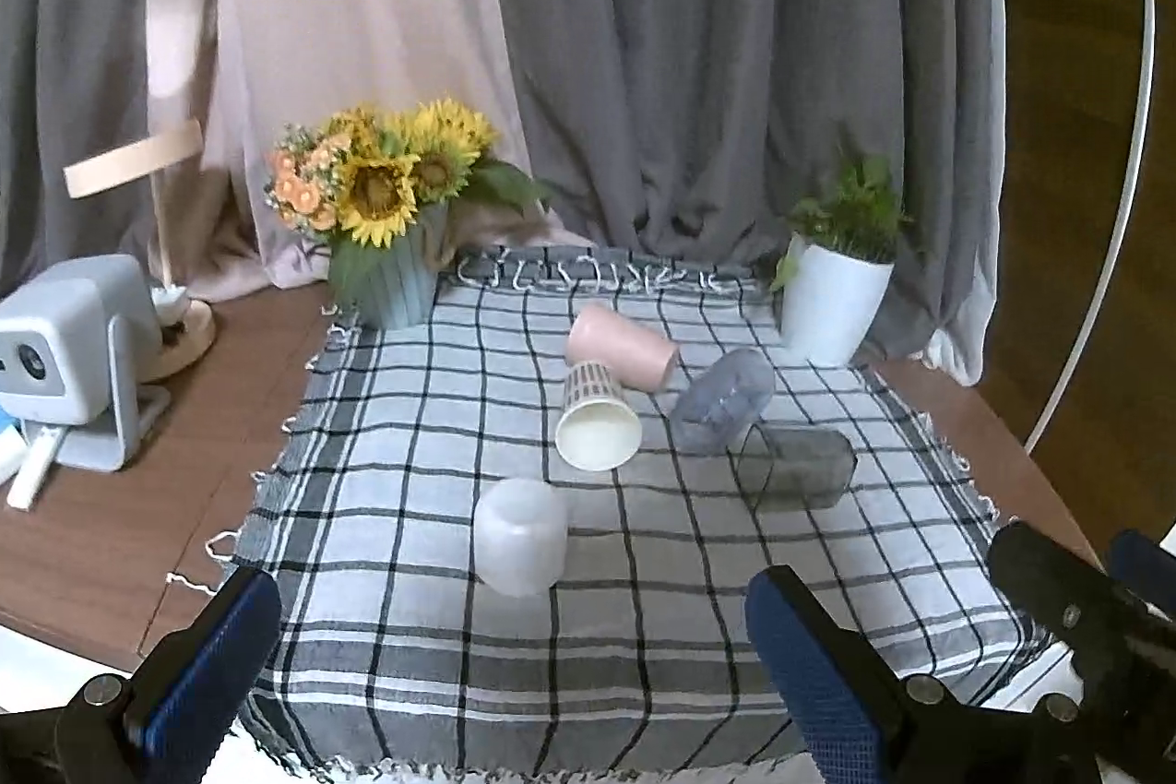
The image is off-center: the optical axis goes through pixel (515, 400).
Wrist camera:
Operator: Please state where the frosted white cup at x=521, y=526 is relative to the camera as three numbers (x, y, z) in cm, using axes x right, y forward, z up.
Robot: 0.6, 35.6, -7.4
